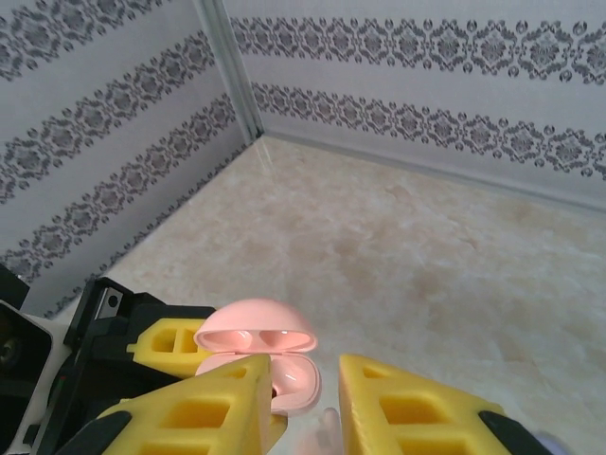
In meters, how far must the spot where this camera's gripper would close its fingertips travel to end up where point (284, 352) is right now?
0.056

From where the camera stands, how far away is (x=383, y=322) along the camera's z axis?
0.478m

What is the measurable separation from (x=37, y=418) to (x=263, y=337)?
9.7cm

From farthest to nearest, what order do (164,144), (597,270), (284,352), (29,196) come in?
(164,144), (29,196), (597,270), (284,352)

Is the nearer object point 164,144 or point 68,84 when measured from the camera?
point 68,84

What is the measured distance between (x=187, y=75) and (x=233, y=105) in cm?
13.4

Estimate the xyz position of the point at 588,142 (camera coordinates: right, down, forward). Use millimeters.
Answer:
(381, -119, 493)

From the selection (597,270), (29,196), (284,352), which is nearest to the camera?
(284,352)

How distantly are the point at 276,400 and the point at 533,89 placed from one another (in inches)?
21.13

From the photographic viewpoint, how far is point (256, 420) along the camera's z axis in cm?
7.1

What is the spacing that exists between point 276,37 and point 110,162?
38.3 cm

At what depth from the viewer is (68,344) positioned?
0.169m

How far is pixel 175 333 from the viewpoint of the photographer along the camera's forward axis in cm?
16.0

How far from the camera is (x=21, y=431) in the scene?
14.1cm

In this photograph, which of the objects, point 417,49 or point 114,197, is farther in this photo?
point 114,197

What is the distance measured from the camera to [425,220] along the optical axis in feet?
1.901

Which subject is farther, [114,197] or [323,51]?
[114,197]

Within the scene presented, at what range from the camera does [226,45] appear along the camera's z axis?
763mm

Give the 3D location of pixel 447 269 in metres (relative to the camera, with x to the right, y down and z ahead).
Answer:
(0.198, 0.052, 0.511)

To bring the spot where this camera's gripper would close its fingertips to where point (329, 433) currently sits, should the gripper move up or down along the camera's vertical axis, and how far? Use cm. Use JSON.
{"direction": "down", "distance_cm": 18.4}

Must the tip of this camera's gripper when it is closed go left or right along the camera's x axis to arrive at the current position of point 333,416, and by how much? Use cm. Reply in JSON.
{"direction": "right", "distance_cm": 3.3}

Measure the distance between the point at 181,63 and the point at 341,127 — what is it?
0.335 metres

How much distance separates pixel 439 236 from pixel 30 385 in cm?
51.4

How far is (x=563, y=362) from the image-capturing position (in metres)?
0.399

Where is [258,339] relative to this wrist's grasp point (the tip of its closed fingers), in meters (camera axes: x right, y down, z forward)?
(-0.018, 0.007, 0.053)

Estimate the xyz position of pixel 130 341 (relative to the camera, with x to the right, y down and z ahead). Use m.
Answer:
(-0.075, 0.047, 0.159)

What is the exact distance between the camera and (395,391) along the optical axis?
7.1 cm
